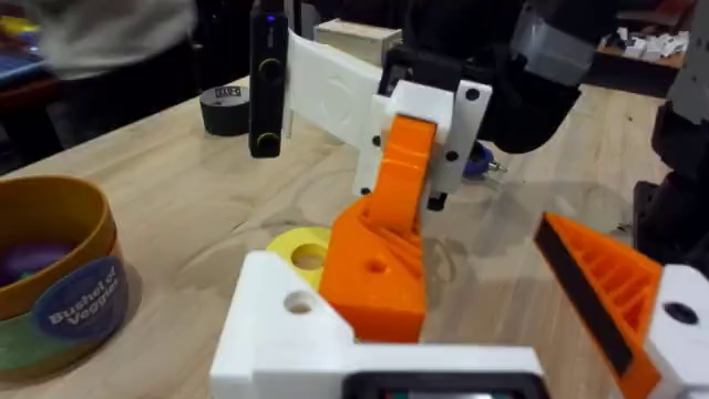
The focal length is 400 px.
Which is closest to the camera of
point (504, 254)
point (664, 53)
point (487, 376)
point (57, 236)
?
point (487, 376)

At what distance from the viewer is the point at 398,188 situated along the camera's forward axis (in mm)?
164

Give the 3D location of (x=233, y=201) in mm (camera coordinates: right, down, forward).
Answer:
(-141, -3, 480)

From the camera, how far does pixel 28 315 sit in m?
0.25

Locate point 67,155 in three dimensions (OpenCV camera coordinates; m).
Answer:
(-0.391, -0.066, 0.554)

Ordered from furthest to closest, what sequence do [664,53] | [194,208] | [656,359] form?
1. [664,53]
2. [194,208]
3. [656,359]

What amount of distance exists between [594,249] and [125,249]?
0.41m

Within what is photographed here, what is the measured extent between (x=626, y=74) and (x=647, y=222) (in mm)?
1269

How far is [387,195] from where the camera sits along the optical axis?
164 mm

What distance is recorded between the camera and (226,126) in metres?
0.60

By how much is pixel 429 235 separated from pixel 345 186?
131 mm

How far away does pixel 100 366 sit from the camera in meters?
0.31

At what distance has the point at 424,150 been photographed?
17.1 cm

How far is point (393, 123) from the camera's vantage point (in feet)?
0.59

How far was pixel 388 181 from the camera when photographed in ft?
0.54

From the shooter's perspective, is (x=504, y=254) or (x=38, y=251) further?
(x=504, y=254)

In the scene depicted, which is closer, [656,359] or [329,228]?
[656,359]

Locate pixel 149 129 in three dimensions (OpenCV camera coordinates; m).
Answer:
(-0.314, -0.116, 0.626)

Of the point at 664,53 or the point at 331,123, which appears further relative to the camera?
the point at 664,53

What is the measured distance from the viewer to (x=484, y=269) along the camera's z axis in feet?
1.32

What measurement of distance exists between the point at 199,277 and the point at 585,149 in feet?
1.88

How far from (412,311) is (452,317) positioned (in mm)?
239

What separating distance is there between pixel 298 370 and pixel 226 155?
49.1 centimetres
